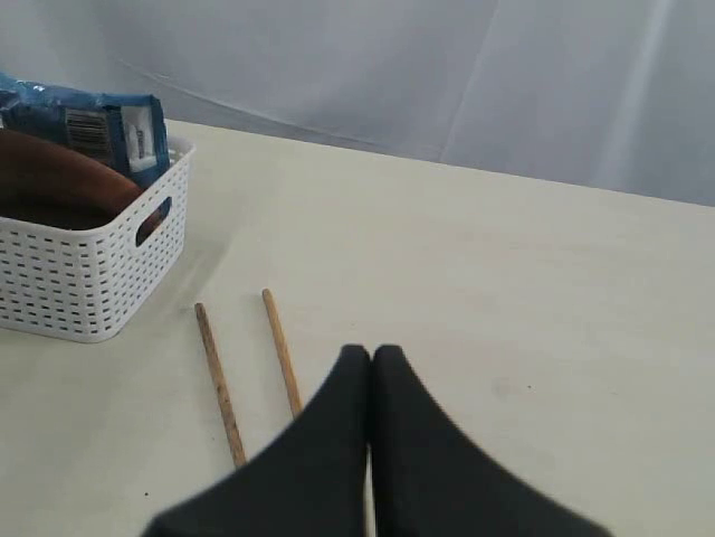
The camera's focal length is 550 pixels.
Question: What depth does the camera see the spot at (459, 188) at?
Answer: About 0.645 meters.

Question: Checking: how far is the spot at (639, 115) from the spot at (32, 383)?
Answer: About 0.978 meters.

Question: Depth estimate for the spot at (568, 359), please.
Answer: About 0.422 meters.

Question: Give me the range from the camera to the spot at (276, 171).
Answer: About 0.610 meters.

